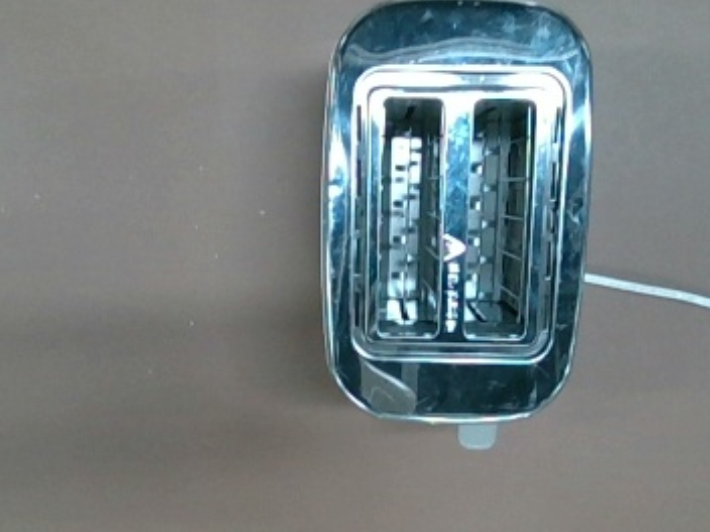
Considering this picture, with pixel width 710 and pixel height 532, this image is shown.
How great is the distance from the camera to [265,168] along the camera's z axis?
639mm

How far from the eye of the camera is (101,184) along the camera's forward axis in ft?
2.113

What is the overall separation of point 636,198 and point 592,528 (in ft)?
0.928

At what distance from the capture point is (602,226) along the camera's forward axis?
2.085 ft

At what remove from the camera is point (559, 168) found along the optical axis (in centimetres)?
45.3

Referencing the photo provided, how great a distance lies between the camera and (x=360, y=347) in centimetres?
46.2

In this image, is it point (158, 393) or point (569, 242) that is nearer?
point (569, 242)

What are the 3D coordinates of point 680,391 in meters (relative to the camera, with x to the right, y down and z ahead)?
(0.272, 0.106, 0.646)

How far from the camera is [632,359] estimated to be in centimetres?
64.5

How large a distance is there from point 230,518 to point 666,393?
38.8cm

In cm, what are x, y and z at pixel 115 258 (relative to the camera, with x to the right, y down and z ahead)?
(-19.9, -0.5, 64.9)

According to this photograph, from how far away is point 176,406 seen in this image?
66.0 cm

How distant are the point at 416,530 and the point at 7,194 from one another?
0.448 meters

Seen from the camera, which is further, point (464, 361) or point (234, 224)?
point (234, 224)

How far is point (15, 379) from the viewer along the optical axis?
0.662m

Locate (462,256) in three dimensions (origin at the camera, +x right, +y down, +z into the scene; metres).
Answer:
(0.062, -0.004, 0.453)

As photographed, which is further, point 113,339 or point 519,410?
point 113,339

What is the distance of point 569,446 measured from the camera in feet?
2.143

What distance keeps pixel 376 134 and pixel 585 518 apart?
1.325 feet

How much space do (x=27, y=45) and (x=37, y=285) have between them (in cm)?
19.3

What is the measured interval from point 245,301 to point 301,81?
182mm
